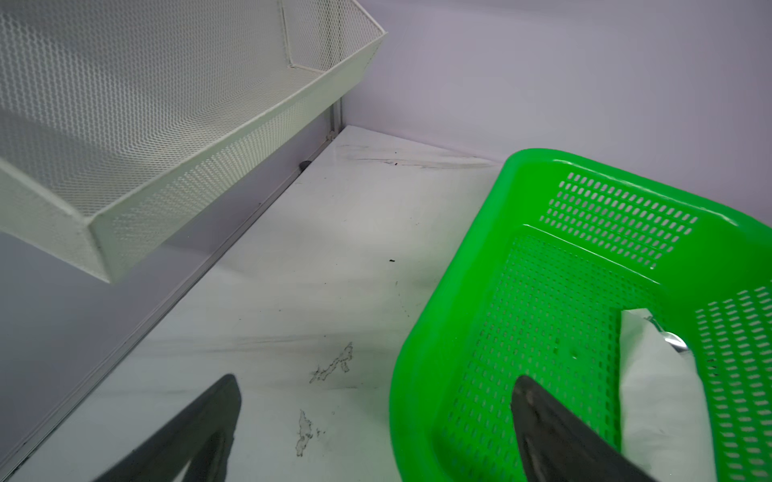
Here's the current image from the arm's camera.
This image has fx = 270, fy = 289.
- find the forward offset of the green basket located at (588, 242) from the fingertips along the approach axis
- Roughly 24.5 centimeters ahead of the tips.
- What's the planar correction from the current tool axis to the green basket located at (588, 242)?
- You'd move 27.4 centimeters right and 7.4 centimeters down.
